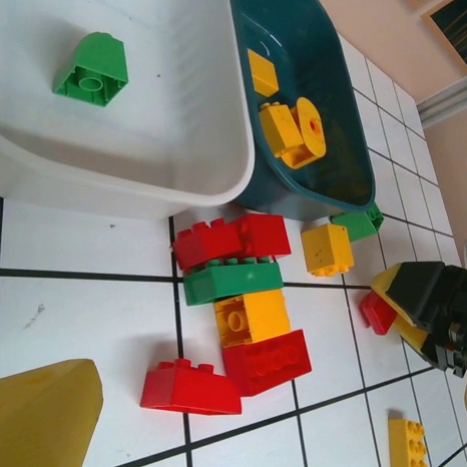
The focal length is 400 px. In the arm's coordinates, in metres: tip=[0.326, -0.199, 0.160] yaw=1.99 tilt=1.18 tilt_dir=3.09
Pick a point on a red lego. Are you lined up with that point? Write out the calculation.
Red lego: pixel (180, 388)
Where the gripper would land, going straight down: (45, 413)
Gap right in the picture ≈ 0.052 m
Gap up in the picture ≈ 0.014 m
Picture right, in the arm's axes = (cos(yaw), sin(yaw)) = (cos(1.99), sin(1.99)) = (-0.407, 0.913)
Picture up, in the arm's axes = (-sin(yaw), cos(yaw)) = (-0.913, -0.407)
Move = gap right * picture right + gap up * picture up = 0.052 * (-0.407, 0.913) + 0.014 * (-0.913, -0.407) = (-0.034, 0.042) m
Goal = tip + move = (0.326, -0.199) + (-0.034, 0.042) = (0.292, -0.157) m
Distance to move = sqrt((-0.034)^2 + 0.042^2) = 0.054 m
Lined up (within 0.02 m)? 0.054 >= 0.02, so no
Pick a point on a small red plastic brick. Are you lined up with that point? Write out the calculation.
Small red plastic brick: pixel (378, 314)
Where the gripper would land, going straight down: (45, 413)
Gap right in the picture ≈ 0.284 m
Gap up in the picture ≈ 0.111 m
Picture right, in the arm's axes = (cos(yaw), sin(yaw)) = (cos(1.99), sin(1.99)) = (-0.407, 0.913)
Picture up, in the arm's axes = (-sin(yaw), cos(yaw)) = (-0.913, -0.407)
Move = gap right * picture right + gap up * picture up = 0.284 * (-0.407, 0.913) + 0.111 * (-0.913, -0.407) = (-0.217, 0.214) m
Goal = tip + move = (0.326, -0.199) + (-0.217, 0.214) = (0.109, 0.015) m
Distance to move = sqrt((-0.217)^2 + 0.214^2) = 0.305 m
Lined up (within 0.02 m)? 0.305 >= 0.02, so no
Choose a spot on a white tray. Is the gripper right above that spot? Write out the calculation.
White tray: pixel (166, 148)
Where the gripper would land, going straight down: (45, 413)
Gap right in the picture ≈ 0.032 m
Gap up in the picture ≈ 0.175 m
Picture right, in the arm's axes = (cos(yaw), sin(yaw)) = (cos(1.99), sin(1.99)) = (-0.407, 0.913)
Picture up, in the arm's axes = (-sin(yaw), cos(yaw)) = (-0.913, -0.407)
Move = gap right * picture right + gap up * picture up = 0.032 * (-0.407, 0.913) + 0.175 * (-0.913, -0.407) = (-0.173, -0.042) m
Goal = tip + move = (0.326, -0.199) + (-0.173, -0.042) = (0.153, -0.241) m
Distance to move = sqrt((-0.173)^2 + (-0.042)^2) = 0.178 m
Lined up (within 0.02 m)? 0.178 >= 0.02, so no
